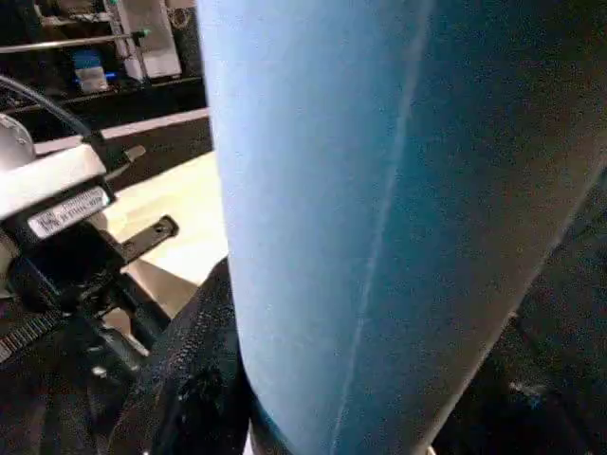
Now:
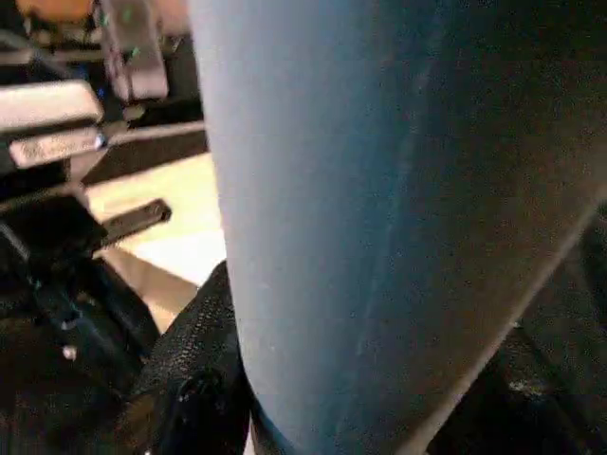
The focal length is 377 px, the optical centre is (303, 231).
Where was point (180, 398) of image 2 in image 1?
on the gripper
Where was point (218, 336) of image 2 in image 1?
on the gripper
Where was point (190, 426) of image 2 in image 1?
on the gripper
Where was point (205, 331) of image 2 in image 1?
on the gripper
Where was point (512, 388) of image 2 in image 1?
on the gripper
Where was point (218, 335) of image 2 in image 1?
on the gripper
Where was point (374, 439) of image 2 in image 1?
on the gripper
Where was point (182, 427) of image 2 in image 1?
on the gripper
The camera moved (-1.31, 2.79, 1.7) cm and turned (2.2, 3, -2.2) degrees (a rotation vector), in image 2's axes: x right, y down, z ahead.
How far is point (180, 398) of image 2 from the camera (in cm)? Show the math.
Match in image 1: it moves with the camera, so can't triangulate
Estimated depth ≈ 6.5 cm
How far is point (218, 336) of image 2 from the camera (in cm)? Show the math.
Match in image 1: it moves with the camera, so can't triangulate
Estimated depth ≈ 7.6 cm
